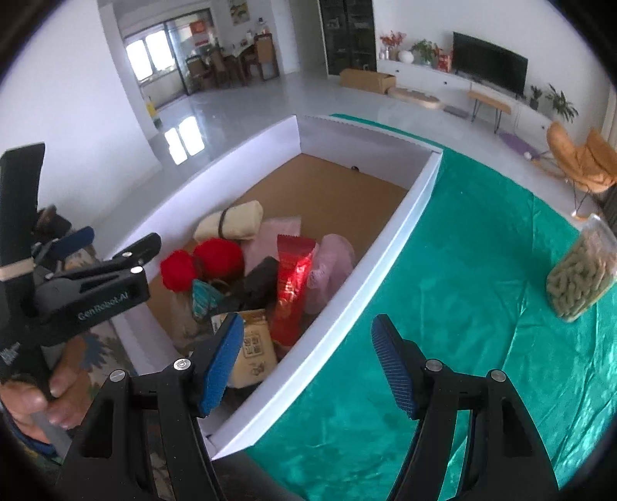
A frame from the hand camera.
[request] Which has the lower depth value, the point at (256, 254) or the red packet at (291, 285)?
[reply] The red packet at (291, 285)
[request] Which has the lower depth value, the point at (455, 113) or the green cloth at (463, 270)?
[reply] The green cloth at (463, 270)
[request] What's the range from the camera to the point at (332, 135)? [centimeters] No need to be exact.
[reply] Approximately 46 cm
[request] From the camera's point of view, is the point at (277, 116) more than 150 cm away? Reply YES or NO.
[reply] YES
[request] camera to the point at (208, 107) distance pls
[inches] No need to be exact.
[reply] Approximately 106 in
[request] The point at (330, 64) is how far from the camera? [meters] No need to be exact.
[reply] Approximately 2.65 m
